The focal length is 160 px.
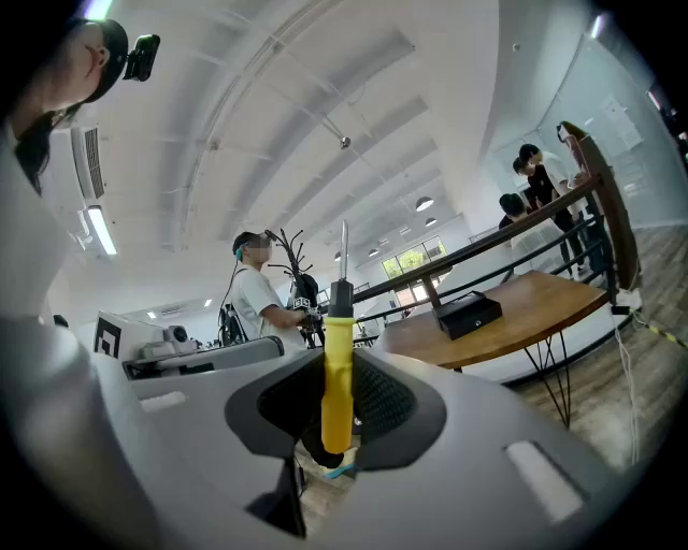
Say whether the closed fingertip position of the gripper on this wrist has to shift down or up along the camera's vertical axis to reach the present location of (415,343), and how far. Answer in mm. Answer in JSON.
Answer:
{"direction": "down", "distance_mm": 258}

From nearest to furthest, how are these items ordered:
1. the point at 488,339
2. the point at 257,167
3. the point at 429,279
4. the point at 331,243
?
the point at 488,339, the point at 429,279, the point at 257,167, the point at 331,243

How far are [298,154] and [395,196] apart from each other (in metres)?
3.115

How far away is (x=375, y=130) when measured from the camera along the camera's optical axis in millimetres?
2498

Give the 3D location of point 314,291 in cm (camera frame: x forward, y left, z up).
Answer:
(119.7, 21.4, -12.8)

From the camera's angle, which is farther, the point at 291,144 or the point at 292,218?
the point at 292,218

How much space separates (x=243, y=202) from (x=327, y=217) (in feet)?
7.632

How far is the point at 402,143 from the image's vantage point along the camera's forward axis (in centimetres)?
289.8

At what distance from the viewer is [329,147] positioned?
263.1 cm

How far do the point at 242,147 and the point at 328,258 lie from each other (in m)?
4.345

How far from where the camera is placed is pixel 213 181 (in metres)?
2.221

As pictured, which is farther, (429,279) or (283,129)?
(283,129)

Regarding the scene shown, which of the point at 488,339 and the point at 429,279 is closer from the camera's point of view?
the point at 488,339

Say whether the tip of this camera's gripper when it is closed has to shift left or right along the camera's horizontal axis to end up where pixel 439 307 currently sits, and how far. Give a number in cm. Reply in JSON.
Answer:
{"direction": "right", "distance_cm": 50.2}

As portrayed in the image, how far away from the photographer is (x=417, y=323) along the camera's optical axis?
35.12 inches

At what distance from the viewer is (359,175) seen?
3526mm

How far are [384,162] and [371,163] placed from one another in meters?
0.339

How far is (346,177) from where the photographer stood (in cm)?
349.8

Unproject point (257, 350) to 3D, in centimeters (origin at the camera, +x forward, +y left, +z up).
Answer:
(12.2, 7.2, -6.4)

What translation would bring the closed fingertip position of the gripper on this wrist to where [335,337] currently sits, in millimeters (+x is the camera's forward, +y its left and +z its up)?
(1, -2, 10)

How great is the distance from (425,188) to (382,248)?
252.8 cm

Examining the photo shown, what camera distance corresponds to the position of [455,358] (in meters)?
0.424

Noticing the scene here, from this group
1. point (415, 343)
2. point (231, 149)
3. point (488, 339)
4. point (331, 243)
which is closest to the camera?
point (488, 339)

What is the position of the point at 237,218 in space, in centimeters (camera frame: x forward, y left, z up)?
(333.9, 248.8, 131.2)

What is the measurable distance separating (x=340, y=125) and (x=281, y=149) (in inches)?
43.38

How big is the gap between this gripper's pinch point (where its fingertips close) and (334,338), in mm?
9

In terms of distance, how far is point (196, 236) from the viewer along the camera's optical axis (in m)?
3.174
